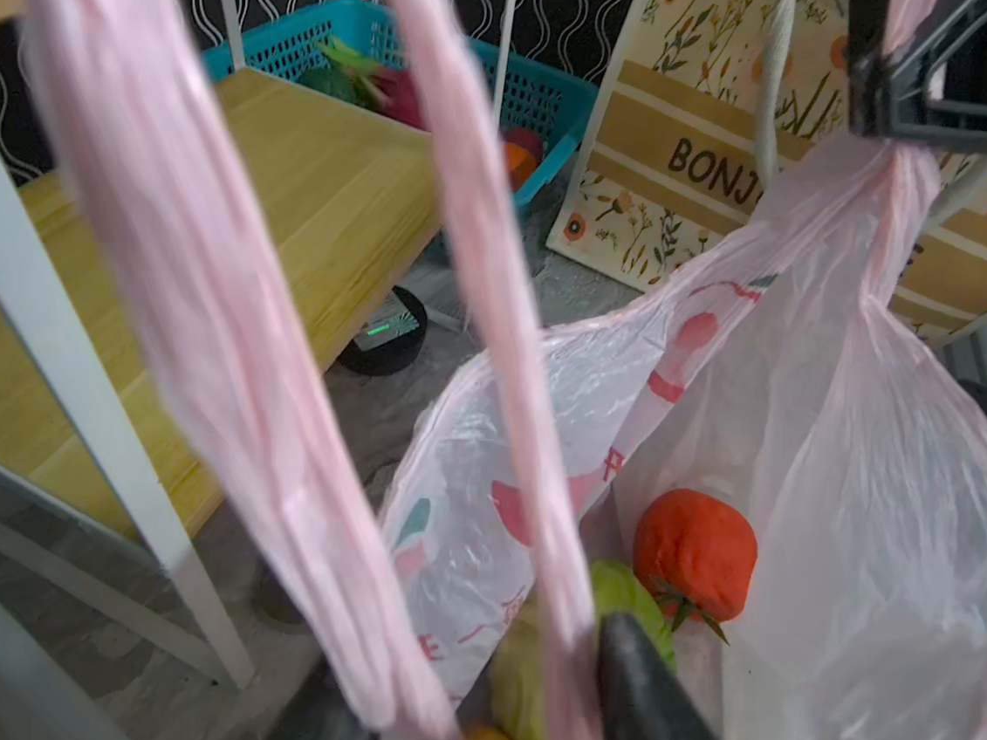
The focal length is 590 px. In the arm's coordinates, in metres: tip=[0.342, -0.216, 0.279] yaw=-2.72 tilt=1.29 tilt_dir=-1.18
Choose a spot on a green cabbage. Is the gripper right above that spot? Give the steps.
Green cabbage: pixel (517, 676)
Spot straight below the gripper: below the image
Gap right in the image ≈ 0.036 m
Gap up in the image ≈ 0.060 m
Image right, in the arm's axes = (cos(yaw), sin(yaw)) = (cos(-2.72), sin(-2.72)) = (-0.912, -0.409)
Image up, in the arm's axes = (-sin(yaw), cos(yaw)) = (0.409, -0.912)
Move = gap right * image right + gap up * image up = 0.036 * (-0.912, -0.409) + 0.060 * (0.409, -0.912) = (-0.008, -0.069) m
New position = tip + move = (0.342, -0.216) + (-0.008, -0.069) = (0.334, -0.285) m
Distance to move = sqrt((-0.008)^2 + (-0.069)^2) = 0.069 m
Lined up (within 0.02 m)? 0.069 >= 0.02, so no
